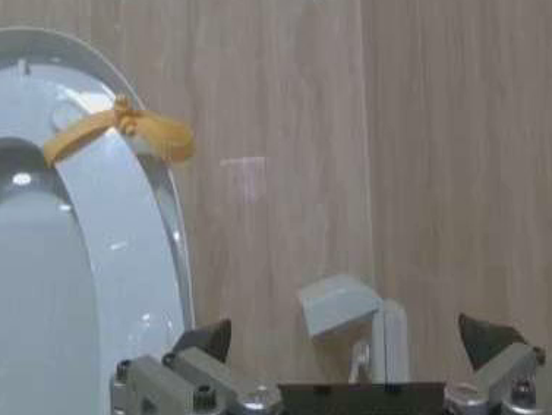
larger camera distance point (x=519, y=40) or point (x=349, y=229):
point (x=349, y=229)
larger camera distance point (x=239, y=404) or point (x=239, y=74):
point (x=239, y=74)
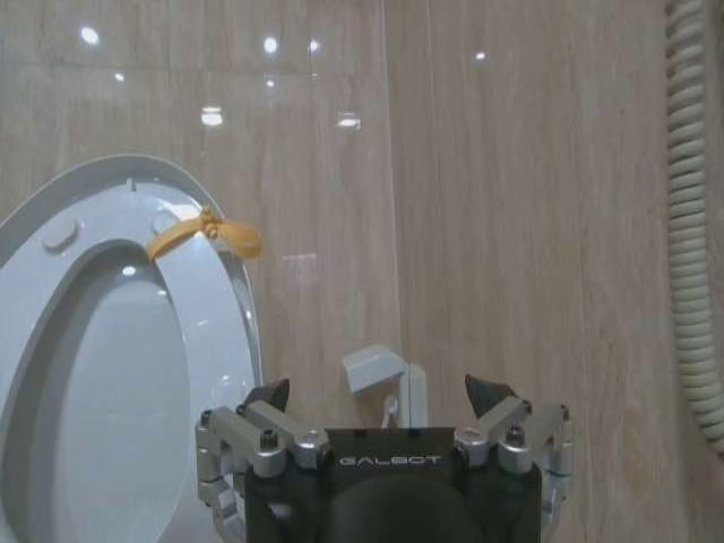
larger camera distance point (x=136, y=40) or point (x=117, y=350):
point (x=136, y=40)
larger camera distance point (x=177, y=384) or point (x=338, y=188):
point (x=338, y=188)
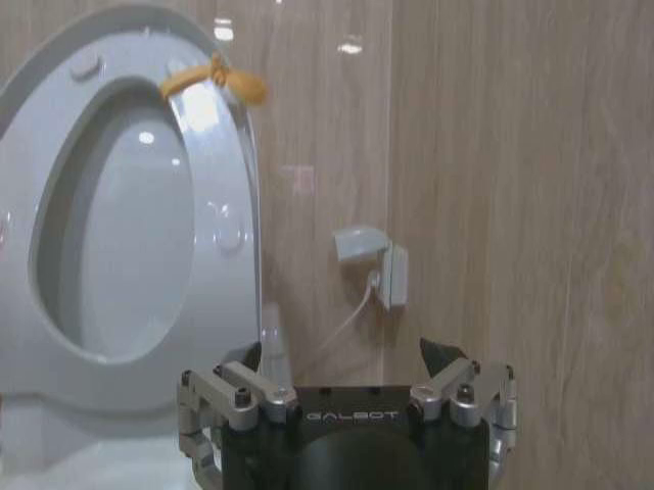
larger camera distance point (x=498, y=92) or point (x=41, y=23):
point (x=41, y=23)
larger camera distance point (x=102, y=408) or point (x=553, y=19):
point (x=102, y=408)
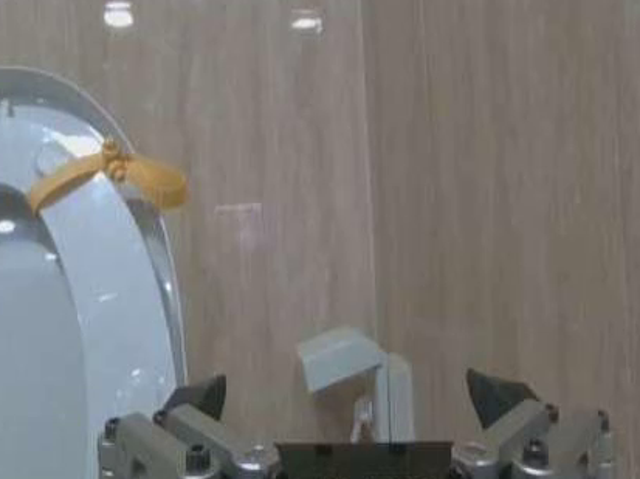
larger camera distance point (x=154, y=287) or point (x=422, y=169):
point (x=422, y=169)
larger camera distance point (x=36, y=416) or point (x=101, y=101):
point (x=101, y=101)
